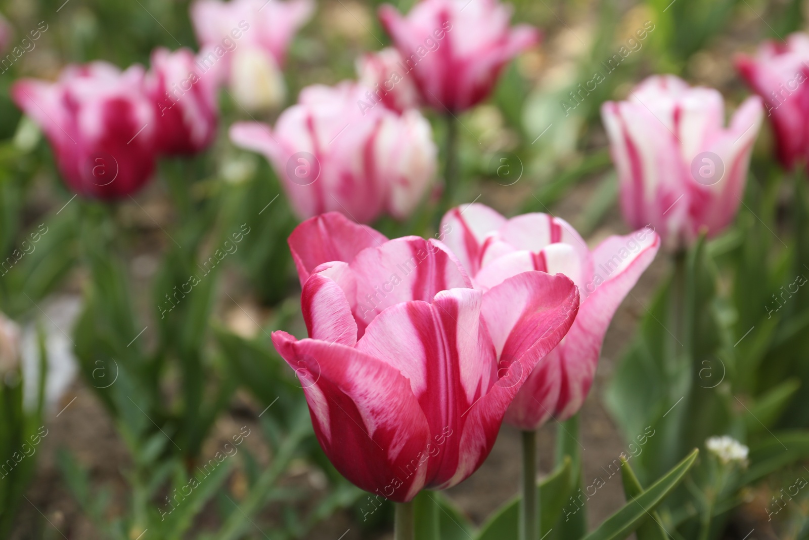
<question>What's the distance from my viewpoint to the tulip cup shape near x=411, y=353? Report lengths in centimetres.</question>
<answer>~24.9 centimetres</answer>
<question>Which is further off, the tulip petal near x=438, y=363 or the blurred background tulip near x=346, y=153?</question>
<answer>the blurred background tulip</answer>
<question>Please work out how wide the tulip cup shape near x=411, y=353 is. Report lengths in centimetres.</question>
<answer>~5.9 centimetres</answer>
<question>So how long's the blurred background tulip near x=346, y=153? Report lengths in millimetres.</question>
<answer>~83 millimetres</answer>
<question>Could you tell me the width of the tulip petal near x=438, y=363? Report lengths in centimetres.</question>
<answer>~3.7 centimetres</answer>
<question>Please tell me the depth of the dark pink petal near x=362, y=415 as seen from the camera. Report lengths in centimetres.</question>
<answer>~25.0 centimetres</answer>
